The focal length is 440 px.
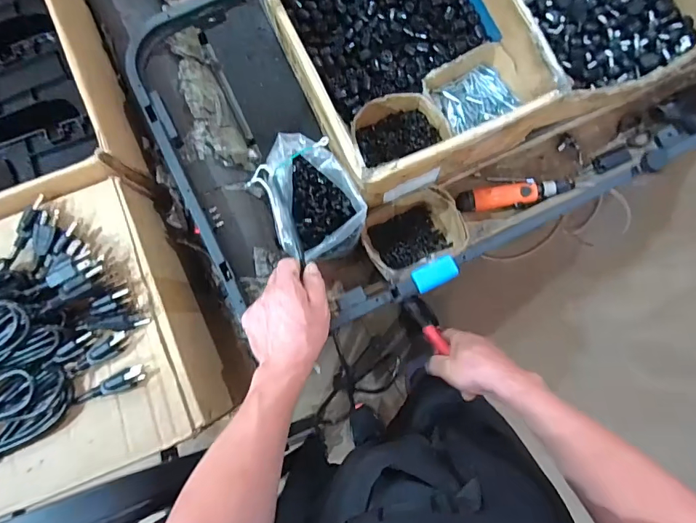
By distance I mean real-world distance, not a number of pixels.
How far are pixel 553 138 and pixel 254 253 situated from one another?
0.618m

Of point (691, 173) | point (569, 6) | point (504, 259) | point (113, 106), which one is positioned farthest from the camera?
point (504, 259)

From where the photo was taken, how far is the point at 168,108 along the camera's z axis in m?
0.619

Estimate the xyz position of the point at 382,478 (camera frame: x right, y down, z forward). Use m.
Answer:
(0.035, 0.219, 0.440)

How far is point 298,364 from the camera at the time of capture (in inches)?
19.33

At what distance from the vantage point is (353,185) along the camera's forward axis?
2.111 feet

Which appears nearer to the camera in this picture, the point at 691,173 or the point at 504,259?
the point at 691,173

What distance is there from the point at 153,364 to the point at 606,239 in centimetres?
139.3

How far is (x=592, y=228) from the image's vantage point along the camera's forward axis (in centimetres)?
139.0

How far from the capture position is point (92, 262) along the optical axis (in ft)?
1.730

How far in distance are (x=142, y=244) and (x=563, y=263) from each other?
135.6 centimetres

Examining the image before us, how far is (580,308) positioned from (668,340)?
274mm

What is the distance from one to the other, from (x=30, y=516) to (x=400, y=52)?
32.22 inches

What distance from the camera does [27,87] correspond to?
2.409ft

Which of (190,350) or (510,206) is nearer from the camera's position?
(190,350)

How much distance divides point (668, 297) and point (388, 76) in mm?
1202

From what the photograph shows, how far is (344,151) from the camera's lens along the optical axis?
0.620m

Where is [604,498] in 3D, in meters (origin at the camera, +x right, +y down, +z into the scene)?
(0.247, 0.229, 0.416)

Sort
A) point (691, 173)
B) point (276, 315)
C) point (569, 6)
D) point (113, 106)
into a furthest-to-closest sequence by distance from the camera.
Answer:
1. point (691, 173)
2. point (569, 6)
3. point (113, 106)
4. point (276, 315)

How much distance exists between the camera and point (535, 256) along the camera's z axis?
1503mm

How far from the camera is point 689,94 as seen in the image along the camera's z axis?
31.33 inches

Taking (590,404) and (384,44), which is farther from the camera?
(590,404)

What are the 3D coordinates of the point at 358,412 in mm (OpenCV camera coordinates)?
(32, 466, 1349)
